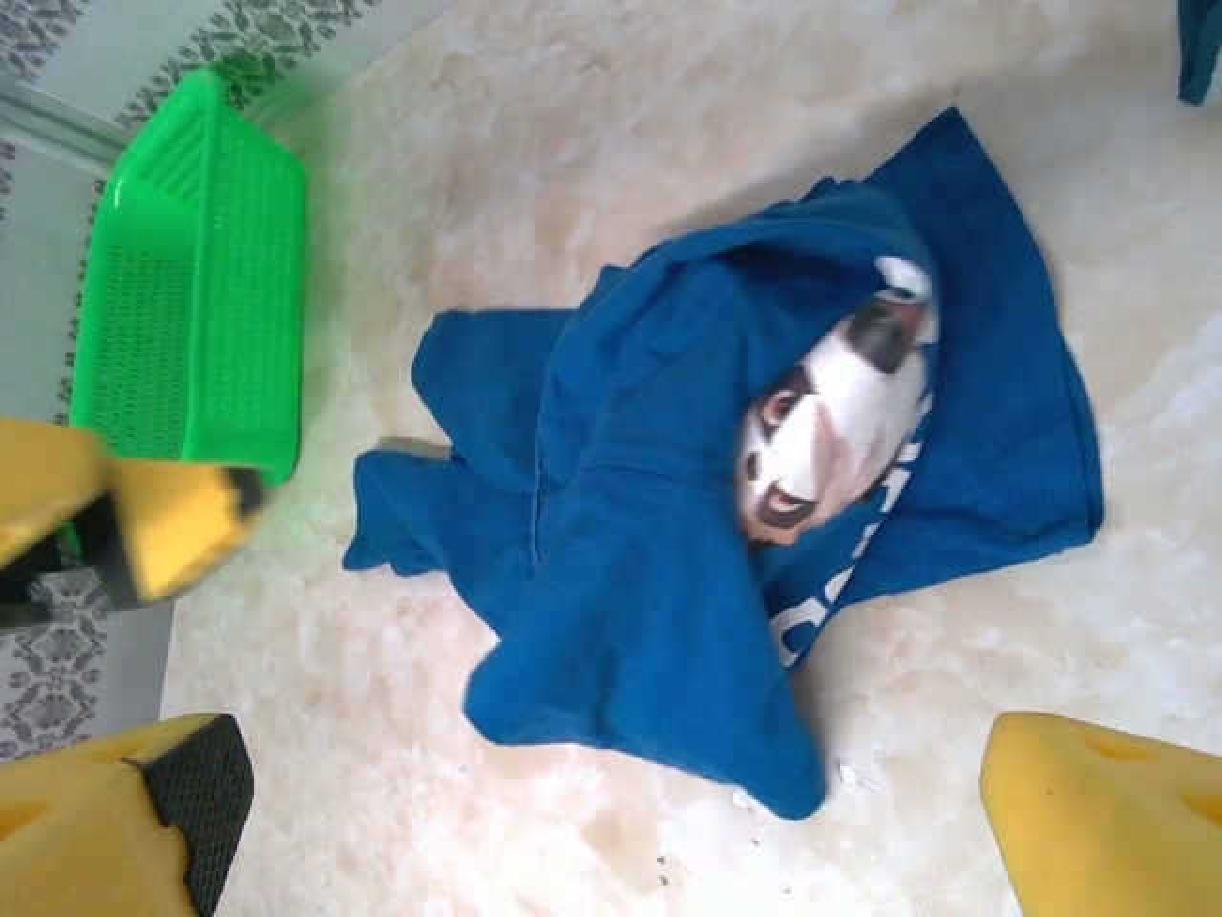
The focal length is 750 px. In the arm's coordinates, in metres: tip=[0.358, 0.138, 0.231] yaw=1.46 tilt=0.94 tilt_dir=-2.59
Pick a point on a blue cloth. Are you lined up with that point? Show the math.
Blue cloth: pixel (579, 516)
Going straight down, the gripper lands at: (1026, 683)
Gap right in the image: about -0.099 m
Gap up in the image: about 0.054 m
Image right, in the arm's axes = (cos(yaw), sin(yaw)) = (cos(1.46), sin(1.46)) = (0.111, 0.994)
Image up, in the arm's axes = (-sin(yaw), cos(yaw)) = (-0.994, 0.111)
Move = gap right * image right + gap up * image up = -0.099 * (0.111, 0.994) + 0.054 * (-0.994, 0.111) = (-0.065, -0.092) m
Target = tip + move = (0.358, 0.138) + (-0.065, -0.092) = (0.293, 0.046) m
Distance to move = sqrt((-0.065)^2 + (-0.092)^2) = 0.113 m
Lined up (within 0.02 m)? 0.113 >= 0.02, so no
